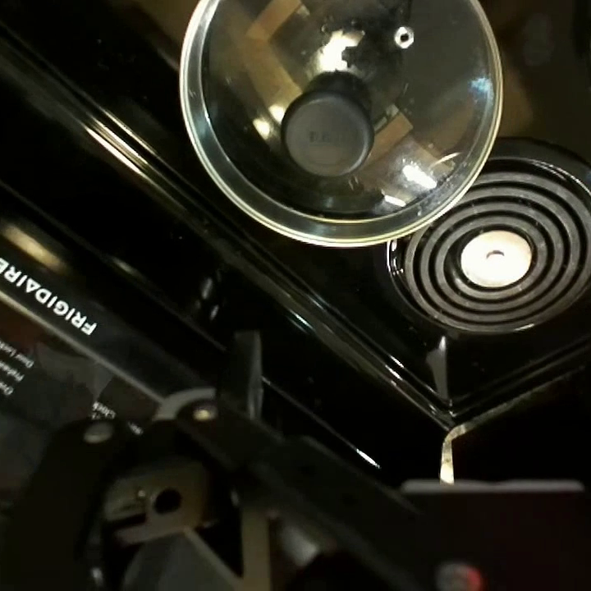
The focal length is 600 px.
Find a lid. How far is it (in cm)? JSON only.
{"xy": [395, 102], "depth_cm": 40.7}
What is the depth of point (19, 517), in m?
0.088
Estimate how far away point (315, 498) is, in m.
0.085
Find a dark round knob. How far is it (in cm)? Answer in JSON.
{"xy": [328, 136], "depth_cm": 34.4}
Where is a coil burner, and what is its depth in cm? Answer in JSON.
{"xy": [496, 258], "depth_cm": 46.3}
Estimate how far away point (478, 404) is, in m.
0.568
